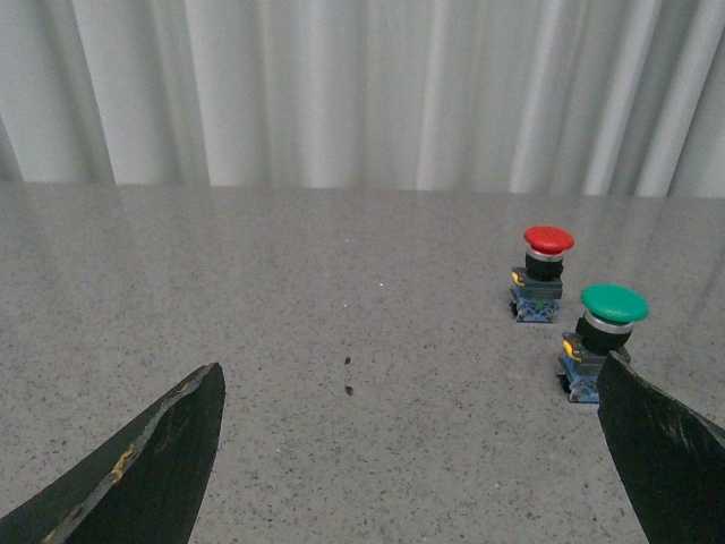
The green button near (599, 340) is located 0.226 meters from the end effector's fingertips.
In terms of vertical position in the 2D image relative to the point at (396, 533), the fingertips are further up.
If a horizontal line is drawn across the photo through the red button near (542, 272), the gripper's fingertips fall below it.
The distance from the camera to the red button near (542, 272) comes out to 0.365 meters.
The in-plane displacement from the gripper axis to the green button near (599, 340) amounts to 0.139 meters to the right and 0.103 meters down.
